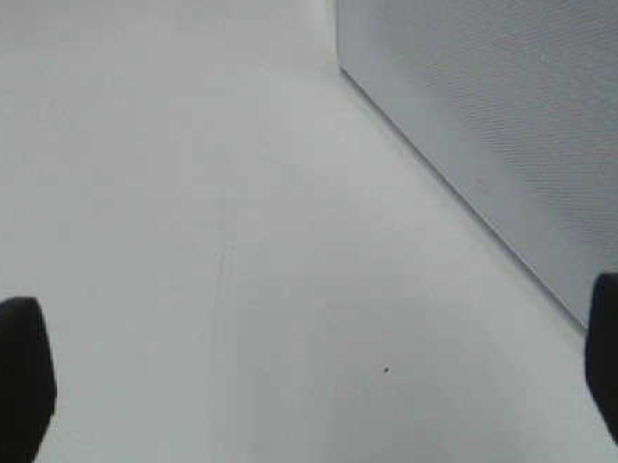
more distant: the desk at (160,142) or the white perforated panel at (549,72)	desk
distance camera to the surface at (57,352) (centimeters)	41
the surface at (245,270) to the white perforated panel at (549,72) straight line (centimeters)	22
